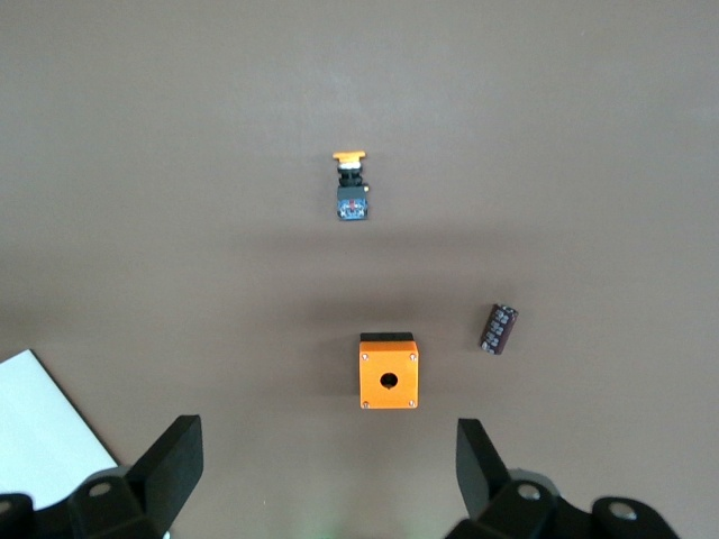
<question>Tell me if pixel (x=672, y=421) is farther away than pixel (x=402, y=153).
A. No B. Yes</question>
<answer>B</answer>
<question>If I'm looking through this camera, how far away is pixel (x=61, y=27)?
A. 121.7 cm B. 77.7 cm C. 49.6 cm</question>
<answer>C</answer>
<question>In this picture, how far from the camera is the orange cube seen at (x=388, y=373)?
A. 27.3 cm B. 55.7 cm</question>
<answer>B</answer>
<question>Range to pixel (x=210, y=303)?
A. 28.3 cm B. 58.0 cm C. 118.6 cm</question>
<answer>B</answer>
